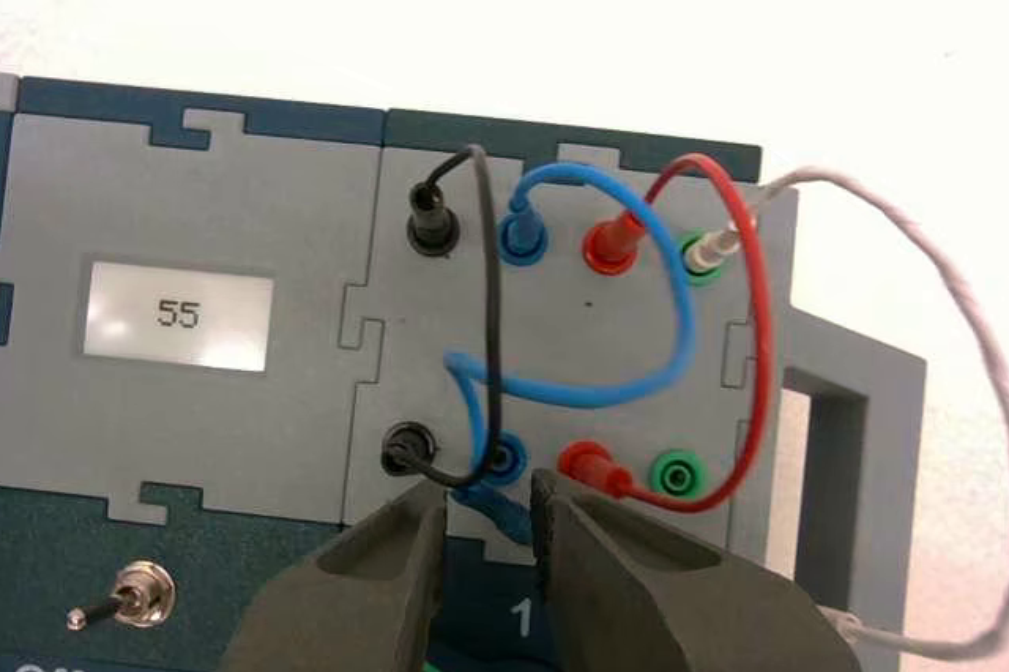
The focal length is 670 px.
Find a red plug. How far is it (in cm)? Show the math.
Position in the image: (610, 240)
Edges: (595, 225), (632, 262)
Apparent span = √((632 − 595)² + (262 − 225)²) = 52 px
Real span ≈ 1.4 cm
Depth = focal length × real span / apparent span = 670 × 1.4 / 52 = 18.0 cm
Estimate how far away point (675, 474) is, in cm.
17.4
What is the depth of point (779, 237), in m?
0.17
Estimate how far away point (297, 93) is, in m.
0.27
